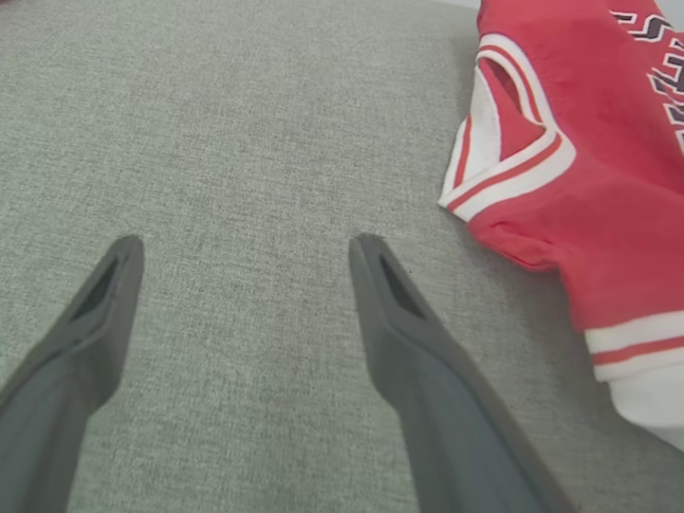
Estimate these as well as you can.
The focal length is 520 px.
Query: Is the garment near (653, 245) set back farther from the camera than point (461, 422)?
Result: yes
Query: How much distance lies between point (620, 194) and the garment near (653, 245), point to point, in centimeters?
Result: 2.3
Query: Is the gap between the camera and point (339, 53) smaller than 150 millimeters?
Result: no
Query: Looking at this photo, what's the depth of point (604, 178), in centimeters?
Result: 22.1
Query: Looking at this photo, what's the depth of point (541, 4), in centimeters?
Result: 29.2
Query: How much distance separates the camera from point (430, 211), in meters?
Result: 0.220
